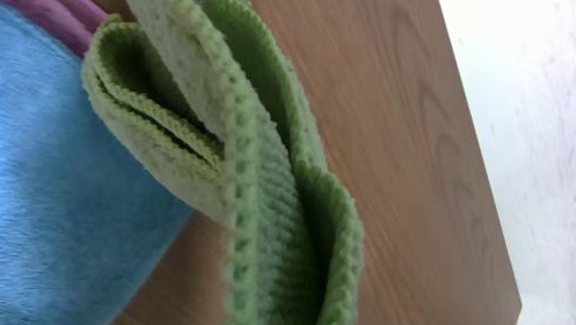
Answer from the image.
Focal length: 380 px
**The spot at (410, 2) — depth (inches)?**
~18.1 inches.

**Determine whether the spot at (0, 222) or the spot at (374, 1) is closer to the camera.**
The spot at (0, 222).

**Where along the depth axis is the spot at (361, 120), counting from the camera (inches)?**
~16.5 inches.

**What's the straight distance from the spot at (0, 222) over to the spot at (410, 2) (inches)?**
~18.2 inches.

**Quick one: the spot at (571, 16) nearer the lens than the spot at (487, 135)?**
Yep.

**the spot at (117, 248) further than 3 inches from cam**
Yep.

